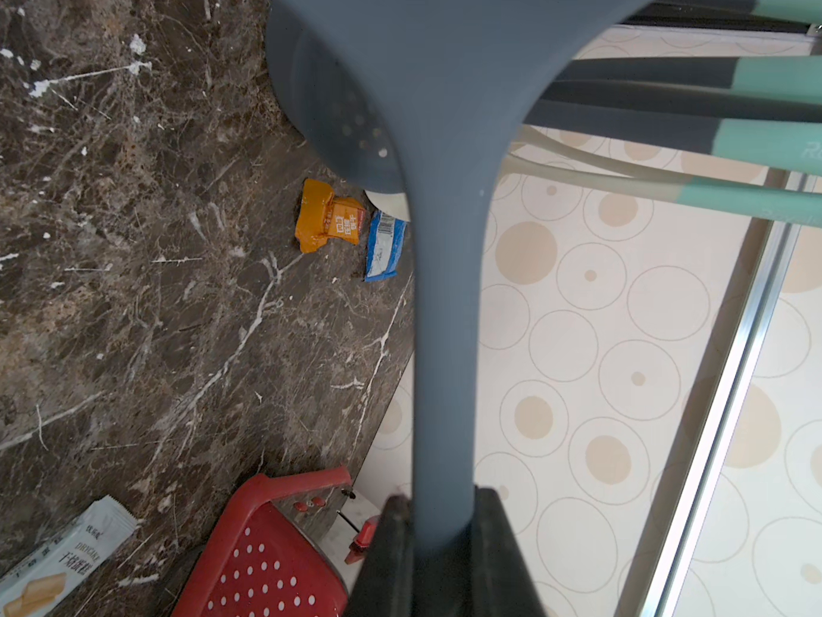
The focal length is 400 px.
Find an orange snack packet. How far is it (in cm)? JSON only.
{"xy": [331, 215], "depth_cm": 39.3}
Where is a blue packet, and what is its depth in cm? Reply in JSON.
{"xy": [386, 230], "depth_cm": 47.0}
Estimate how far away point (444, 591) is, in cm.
7.6
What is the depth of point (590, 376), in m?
0.589
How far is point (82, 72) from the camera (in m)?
0.225
